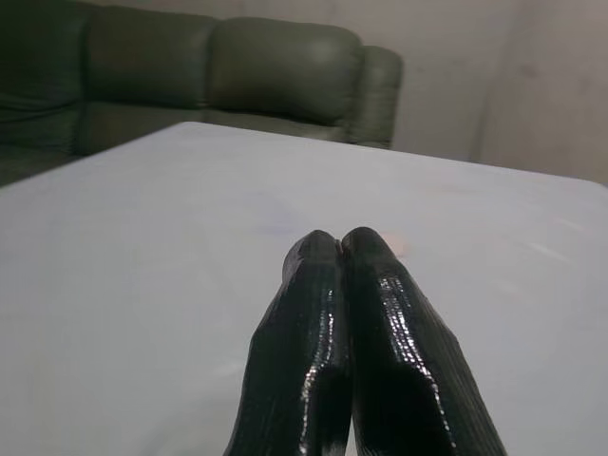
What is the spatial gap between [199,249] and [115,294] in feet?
0.266

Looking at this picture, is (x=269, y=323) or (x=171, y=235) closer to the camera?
(x=269, y=323)

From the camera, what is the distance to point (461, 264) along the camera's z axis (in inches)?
14.09

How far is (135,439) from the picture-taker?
0.566 feet

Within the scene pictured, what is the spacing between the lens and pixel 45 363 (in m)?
0.203

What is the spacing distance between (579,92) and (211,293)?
1.013 metres

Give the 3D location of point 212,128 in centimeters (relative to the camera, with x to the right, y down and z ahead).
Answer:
(-22.0, -23.0, 93.7)

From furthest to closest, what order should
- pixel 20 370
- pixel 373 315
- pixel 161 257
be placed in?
1. pixel 161 257
2. pixel 20 370
3. pixel 373 315

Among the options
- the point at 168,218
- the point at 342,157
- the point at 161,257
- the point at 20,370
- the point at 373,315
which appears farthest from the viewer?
the point at 342,157

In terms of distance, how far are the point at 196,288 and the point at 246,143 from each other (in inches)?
25.51

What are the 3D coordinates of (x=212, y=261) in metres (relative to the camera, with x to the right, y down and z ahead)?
(-0.073, 0.031, 0.312)

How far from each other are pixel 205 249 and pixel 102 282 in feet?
0.276

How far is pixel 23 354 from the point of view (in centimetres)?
20.7

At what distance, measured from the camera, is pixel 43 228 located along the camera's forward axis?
32.8cm

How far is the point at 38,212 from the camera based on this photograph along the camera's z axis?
13.91 inches

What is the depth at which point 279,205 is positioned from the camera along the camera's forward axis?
430 mm

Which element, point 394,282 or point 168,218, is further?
point 168,218

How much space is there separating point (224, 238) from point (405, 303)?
29.4 cm

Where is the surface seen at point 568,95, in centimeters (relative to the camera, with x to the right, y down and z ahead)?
(64.9, -31.3, 94.1)

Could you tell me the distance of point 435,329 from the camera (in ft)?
0.211

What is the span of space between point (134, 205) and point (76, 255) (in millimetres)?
101

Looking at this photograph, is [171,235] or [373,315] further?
[171,235]

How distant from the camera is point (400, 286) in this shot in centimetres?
7.0
